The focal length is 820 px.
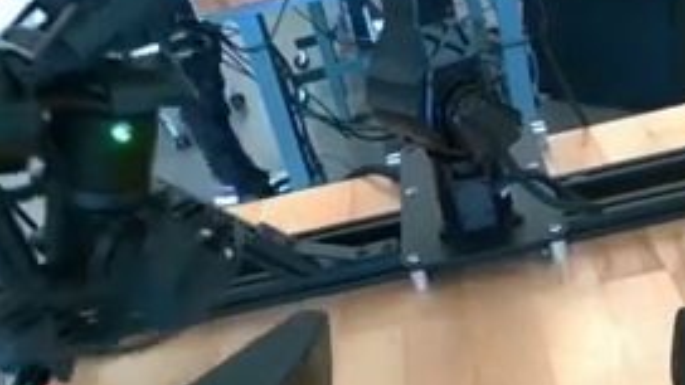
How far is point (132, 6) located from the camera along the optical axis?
16.68 inches

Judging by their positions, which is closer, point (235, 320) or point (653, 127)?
point (235, 320)

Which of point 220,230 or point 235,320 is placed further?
point 235,320

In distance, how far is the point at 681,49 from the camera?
7.618 feet

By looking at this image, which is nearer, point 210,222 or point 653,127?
point 210,222

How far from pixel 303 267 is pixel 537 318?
190 millimetres

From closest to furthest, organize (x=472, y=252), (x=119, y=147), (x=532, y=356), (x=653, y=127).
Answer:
(x=119, y=147)
(x=532, y=356)
(x=472, y=252)
(x=653, y=127)

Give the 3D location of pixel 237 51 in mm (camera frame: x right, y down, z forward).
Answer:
(-237, -330, 1949)

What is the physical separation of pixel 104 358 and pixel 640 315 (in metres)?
0.405

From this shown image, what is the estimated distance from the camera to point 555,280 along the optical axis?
56.8 cm

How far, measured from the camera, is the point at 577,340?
0.506 meters

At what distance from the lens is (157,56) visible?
1.493 feet

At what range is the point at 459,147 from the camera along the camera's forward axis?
0.578m

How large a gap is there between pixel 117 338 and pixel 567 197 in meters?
0.341

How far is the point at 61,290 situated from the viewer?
46.8 centimetres

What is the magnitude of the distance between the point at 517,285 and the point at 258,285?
7.99 inches

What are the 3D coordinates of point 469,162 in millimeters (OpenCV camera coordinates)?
(94, -22, 589)

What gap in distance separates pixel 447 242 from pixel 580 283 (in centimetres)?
10.5

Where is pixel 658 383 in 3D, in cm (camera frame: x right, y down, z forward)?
(18.5, 11.2, 45.3)

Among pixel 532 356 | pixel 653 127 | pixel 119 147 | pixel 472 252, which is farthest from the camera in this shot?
pixel 653 127

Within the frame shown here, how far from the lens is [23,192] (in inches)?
18.37

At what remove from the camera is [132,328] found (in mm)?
490

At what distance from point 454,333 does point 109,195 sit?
0.242m
